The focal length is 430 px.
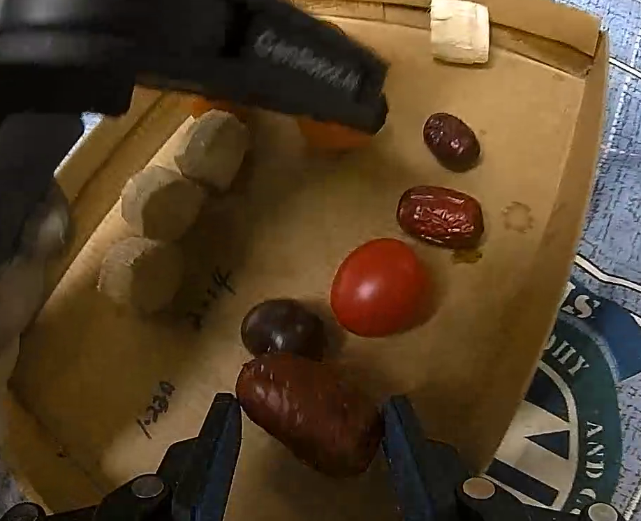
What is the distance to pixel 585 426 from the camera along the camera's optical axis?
0.117 metres

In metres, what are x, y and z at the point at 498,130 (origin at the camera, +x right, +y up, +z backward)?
(0.081, 0.060, -0.179)

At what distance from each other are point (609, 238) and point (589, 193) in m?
0.040

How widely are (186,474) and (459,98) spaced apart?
0.195 m

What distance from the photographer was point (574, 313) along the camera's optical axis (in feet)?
0.443

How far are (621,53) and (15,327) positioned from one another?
31.3cm

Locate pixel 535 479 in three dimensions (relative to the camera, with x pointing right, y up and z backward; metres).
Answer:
(0.071, -0.069, -0.113)

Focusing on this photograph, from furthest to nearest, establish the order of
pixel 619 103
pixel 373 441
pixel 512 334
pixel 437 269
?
pixel 619 103, pixel 437 269, pixel 512 334, pixel 373 441

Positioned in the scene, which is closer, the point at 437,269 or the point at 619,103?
the point at 437,269

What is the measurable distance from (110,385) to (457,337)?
13.7cm

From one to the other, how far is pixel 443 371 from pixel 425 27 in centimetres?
20.0

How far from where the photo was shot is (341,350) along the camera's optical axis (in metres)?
0.146

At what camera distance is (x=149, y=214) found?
0.530 ft

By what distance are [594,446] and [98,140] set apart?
251 millimetres

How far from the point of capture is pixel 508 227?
156mm

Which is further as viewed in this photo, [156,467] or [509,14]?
[509,14]

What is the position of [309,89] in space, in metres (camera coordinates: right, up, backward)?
(-0.002, 0.030, -0.072)

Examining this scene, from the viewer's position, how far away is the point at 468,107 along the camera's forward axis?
0.189 m

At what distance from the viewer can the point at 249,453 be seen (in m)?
0.134

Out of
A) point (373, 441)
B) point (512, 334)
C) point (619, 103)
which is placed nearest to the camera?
point (373, 441)

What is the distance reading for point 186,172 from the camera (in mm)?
176

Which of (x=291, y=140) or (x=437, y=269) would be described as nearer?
(x=437, y=269)

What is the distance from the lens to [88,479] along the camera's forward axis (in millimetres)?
138
